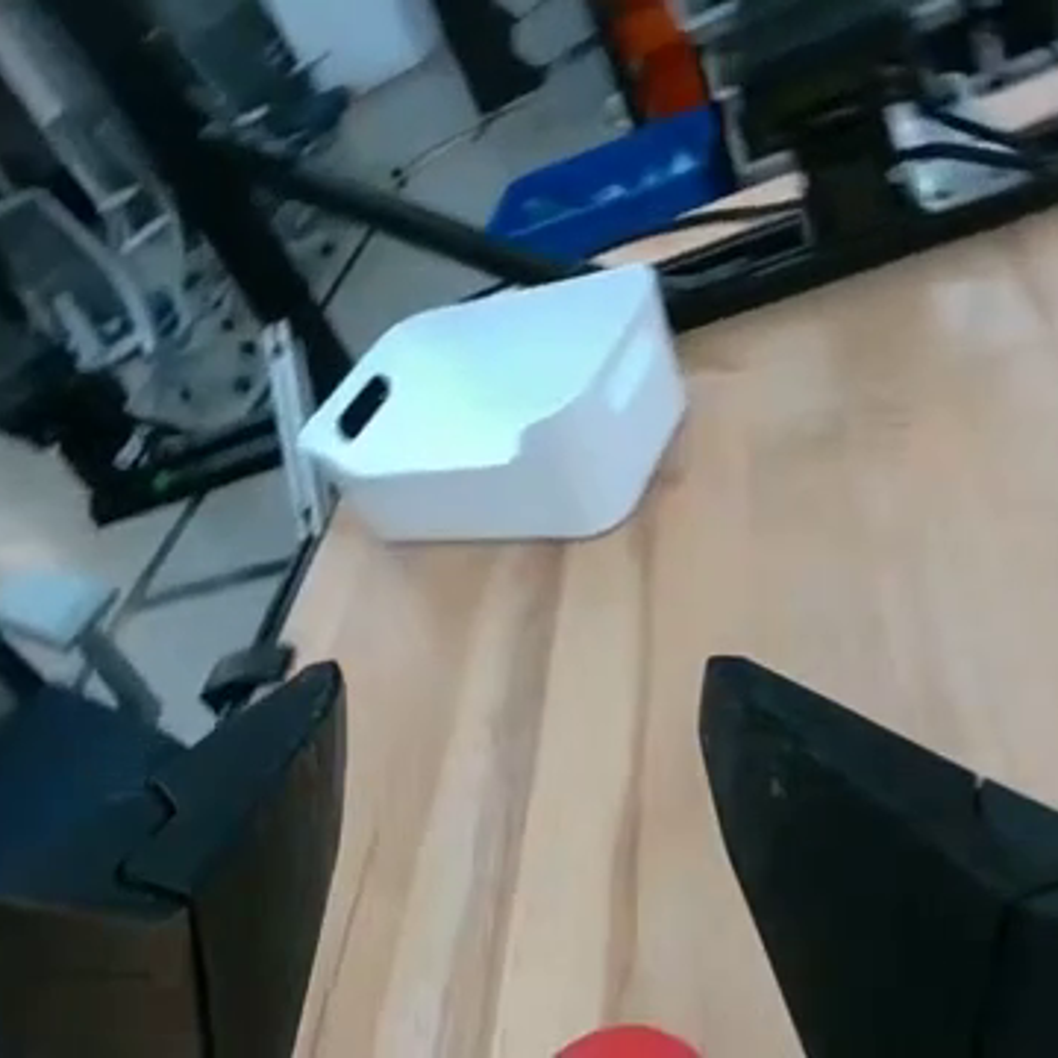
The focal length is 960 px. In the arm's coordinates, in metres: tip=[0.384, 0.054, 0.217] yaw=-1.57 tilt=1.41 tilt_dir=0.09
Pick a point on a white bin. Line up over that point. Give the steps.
White bin: pixel (480, 468)
Where the gripper would land: below the image
Offset right in the image ≈ -0.056 m
Offset up in the image ≈ 0.348 m
Image right, in the arm's axes = (cos(yaw), sin(yaw)) = (cos(-1.57), sin(-1.57)) = (0.001, -1.000)
Image up, in the arm's axes = (-sin(yaw), cos(yaw)) = (1.000, 0.001)
Move = offset right · image right + offset up · image up = -0.056 · (0.001, -1.000) + 0.348 · (1.000, 0.001) = (0.348, 0.056) m
Goal = tip + move = (0.384, 0.054) + (0.348, 0.056) = (0.732, 0.110) m
Length of the move = √(0.348² + 0.056²) = 0.352 m
Lined up to begin with (within 0.02 m)? 0.352 ≥ 0.02, so no
